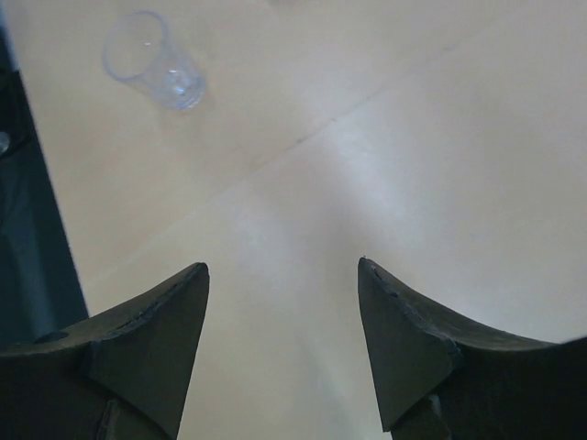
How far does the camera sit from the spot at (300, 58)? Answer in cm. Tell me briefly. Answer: Roughly 32.6 cm.
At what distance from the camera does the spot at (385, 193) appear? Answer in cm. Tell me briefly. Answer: Depth: 28.1 cm.
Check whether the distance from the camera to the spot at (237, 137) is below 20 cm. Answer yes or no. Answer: No.
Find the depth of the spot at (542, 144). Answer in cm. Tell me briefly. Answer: Depth: 25.4 cm.
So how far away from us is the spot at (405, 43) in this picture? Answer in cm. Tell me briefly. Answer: About 29.8 cm from the camera.
